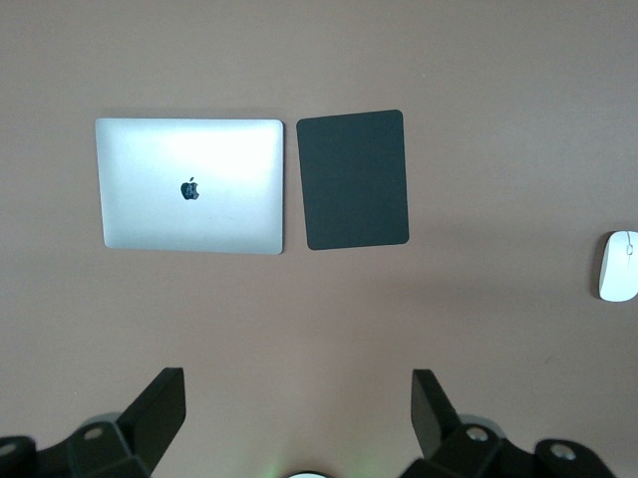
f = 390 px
The closed silver laptop sits 62.1 cm from the camera.
Width-wise, the dark grey mat comes in at 16.3 cm.
The dark grey mat is at a depth of 61.1 cm.
Looking through the camera, the mouse is about 58.9 cm away.
